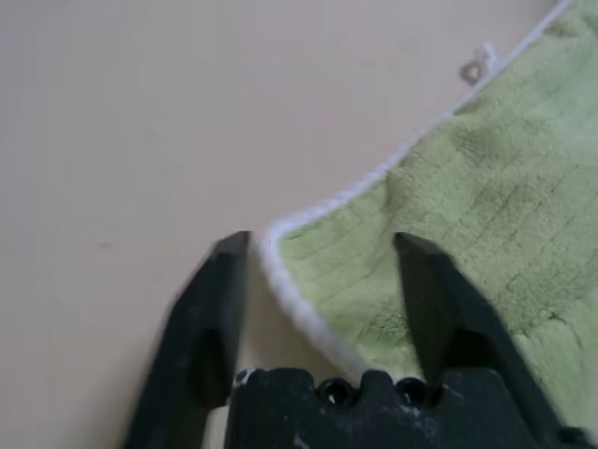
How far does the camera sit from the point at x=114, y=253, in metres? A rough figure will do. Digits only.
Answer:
0.20
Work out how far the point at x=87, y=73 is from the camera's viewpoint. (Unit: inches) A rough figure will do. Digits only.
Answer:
12
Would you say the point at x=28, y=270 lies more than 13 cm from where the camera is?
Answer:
Yes.
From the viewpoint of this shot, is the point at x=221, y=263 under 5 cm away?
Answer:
No.
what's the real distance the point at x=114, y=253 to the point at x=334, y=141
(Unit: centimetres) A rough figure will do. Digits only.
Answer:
14
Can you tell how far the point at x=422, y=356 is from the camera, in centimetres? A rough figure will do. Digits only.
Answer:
10
